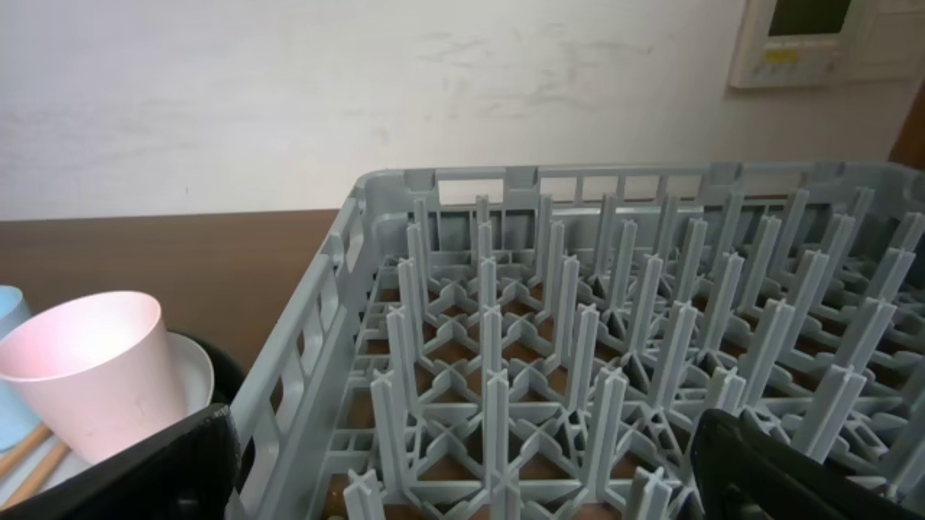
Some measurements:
Question: How far from the tips of my gripper is the pink cup seen at [88, 369]?
Answer: Approximately 23.1 centimetres.

